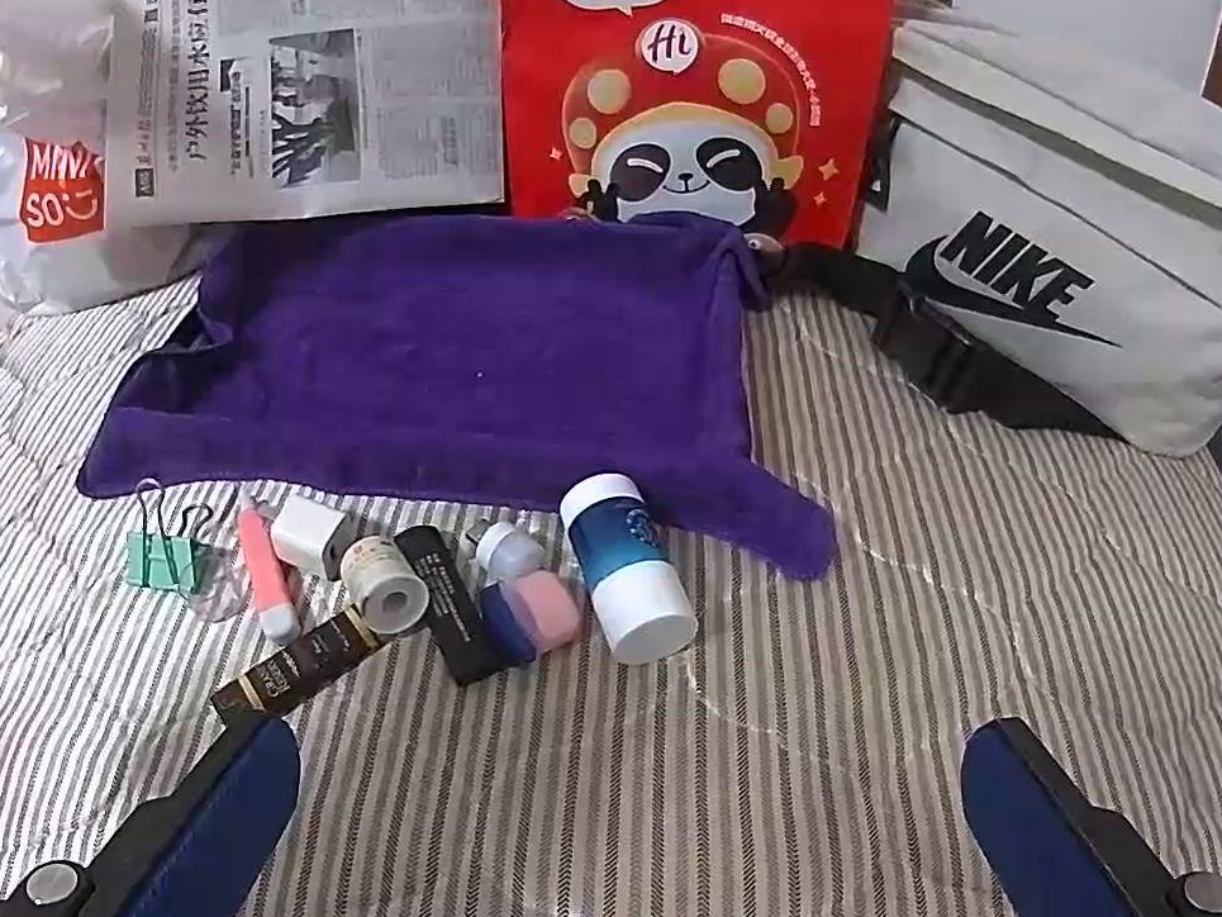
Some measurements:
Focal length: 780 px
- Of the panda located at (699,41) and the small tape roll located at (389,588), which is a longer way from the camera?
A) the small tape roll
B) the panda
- B) the panda
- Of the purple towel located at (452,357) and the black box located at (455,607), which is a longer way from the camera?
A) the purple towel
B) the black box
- A) the purple towel
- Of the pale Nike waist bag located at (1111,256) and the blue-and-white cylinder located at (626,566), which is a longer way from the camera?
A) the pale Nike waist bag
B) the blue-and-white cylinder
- A) the pale Nike waist bag
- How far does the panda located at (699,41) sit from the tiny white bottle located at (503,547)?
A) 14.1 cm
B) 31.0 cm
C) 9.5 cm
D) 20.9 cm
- B) 31.0 cm
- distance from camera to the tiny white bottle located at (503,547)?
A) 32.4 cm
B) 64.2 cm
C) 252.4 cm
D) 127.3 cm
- A) 32.4 cm
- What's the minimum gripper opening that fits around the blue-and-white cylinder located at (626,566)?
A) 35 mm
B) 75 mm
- A) 35 mm
